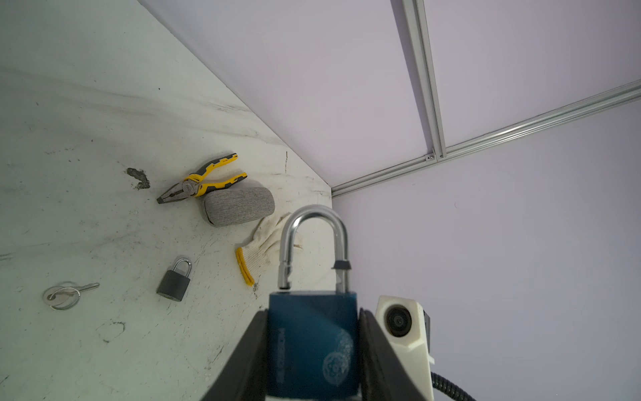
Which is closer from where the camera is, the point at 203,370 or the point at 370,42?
the point at 203,370

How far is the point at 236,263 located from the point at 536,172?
0.772 m

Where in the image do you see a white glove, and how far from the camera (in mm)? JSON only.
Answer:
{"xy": [263, 243], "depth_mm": 461}

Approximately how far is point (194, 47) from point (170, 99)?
0.145m

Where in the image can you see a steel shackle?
[313, 222]

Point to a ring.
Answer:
[61, 294]

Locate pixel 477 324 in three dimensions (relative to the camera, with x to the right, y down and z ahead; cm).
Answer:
(40.1, 29.3, 55.4)

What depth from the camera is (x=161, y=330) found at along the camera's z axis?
28.1 cm

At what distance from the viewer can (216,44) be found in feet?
1.478

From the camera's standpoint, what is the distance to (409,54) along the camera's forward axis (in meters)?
0.472

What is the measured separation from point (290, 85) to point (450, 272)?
0.621 m

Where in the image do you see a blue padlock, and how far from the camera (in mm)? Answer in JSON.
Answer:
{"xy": [311, 340], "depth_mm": 86}

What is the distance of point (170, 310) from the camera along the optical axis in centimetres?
29.5

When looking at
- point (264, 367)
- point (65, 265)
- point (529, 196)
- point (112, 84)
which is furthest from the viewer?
point (529, 196)

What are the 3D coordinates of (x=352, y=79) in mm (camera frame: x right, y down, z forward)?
(86, -254, 518)

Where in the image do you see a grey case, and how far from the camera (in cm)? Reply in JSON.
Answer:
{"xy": [239, 206], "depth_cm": 39.4}

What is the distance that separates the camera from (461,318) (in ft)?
1.884

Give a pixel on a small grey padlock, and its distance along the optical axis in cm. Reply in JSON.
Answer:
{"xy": [175, 280], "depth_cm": 29.9}

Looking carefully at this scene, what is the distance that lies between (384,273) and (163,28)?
30.14 inches

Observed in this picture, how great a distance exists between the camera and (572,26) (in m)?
0.428

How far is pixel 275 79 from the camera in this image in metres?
0.512

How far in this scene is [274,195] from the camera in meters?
0.550

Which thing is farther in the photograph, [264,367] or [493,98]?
[493,98]
